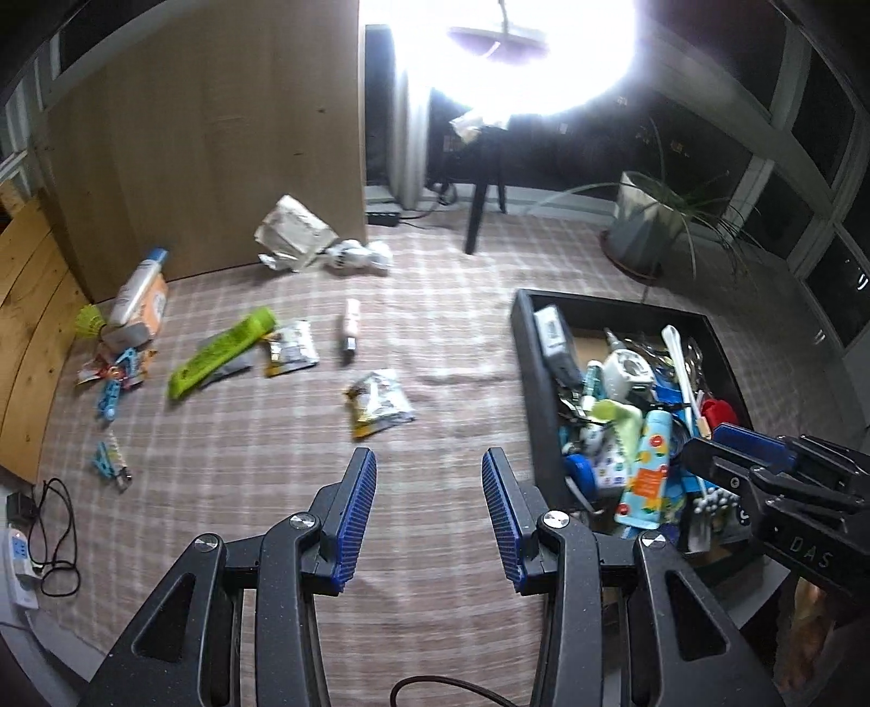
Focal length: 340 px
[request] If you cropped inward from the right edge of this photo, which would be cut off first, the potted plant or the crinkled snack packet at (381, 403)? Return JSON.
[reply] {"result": "the potted plant"}
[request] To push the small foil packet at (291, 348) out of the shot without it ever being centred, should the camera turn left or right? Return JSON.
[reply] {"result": "right"}
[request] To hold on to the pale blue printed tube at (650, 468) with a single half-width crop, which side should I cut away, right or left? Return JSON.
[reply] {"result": "left"}
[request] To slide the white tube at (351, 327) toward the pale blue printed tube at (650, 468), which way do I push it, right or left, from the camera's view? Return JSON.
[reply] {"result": "right"}
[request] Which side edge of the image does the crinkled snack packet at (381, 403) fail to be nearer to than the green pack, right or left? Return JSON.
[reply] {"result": "left"}
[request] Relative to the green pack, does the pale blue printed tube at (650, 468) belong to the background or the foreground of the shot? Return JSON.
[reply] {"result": "the foreground"}
